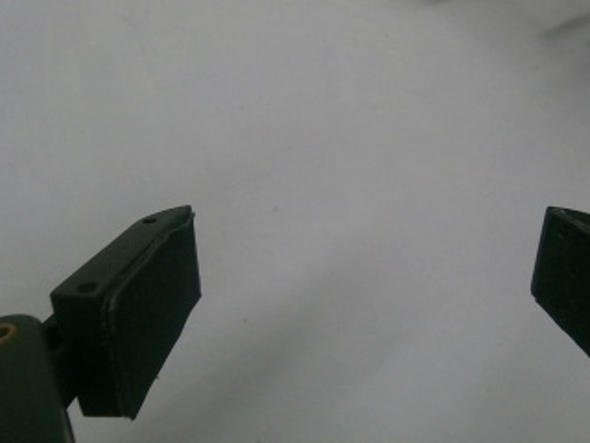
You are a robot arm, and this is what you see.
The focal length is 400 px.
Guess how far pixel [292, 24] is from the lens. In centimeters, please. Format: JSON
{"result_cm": 26.9}
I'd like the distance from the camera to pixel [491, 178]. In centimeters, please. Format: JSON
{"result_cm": 21.5}
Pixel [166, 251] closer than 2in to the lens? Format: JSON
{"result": false}
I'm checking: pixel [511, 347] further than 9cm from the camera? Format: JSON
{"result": true}
